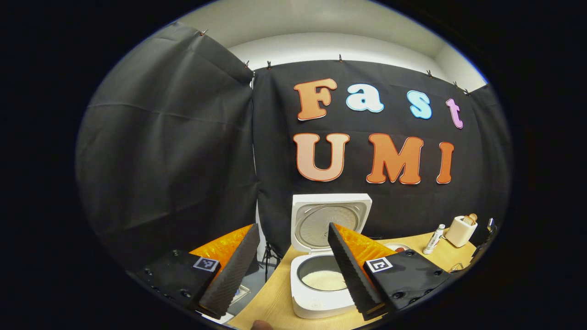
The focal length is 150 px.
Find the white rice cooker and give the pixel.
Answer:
(321, 299)

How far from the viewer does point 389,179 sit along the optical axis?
69.5cm

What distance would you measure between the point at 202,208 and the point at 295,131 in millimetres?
705

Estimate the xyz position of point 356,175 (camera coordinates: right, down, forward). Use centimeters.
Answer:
(35.1, 5.8, 76.4)

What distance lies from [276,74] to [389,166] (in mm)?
1016

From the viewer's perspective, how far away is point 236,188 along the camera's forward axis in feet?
2.597

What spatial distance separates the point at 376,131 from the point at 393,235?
762 millimetres

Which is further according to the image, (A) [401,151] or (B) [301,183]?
(B) [301,183]

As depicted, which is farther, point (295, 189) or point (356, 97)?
point (295, 189)

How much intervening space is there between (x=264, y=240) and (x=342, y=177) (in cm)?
87.6

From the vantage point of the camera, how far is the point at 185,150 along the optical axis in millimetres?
451

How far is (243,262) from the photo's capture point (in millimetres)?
93

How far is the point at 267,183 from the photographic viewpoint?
98.1 cm

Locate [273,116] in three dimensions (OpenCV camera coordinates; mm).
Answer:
(-134, -383, 923)

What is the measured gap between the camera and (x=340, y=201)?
0.368m

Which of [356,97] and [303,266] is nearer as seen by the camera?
[303,266]

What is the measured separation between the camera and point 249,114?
912 mm

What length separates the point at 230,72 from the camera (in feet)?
2.176
